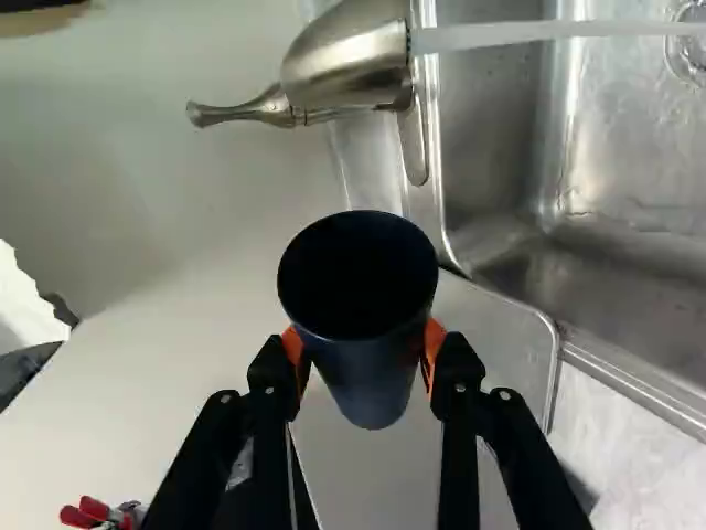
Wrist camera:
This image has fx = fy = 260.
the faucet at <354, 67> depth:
137 mm
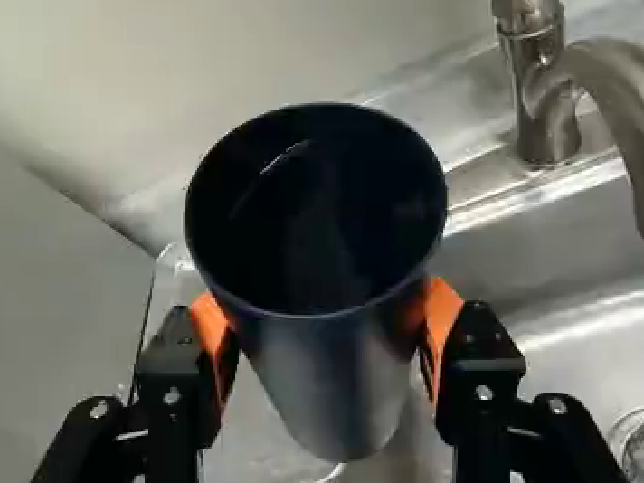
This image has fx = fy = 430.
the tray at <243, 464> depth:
400 mm
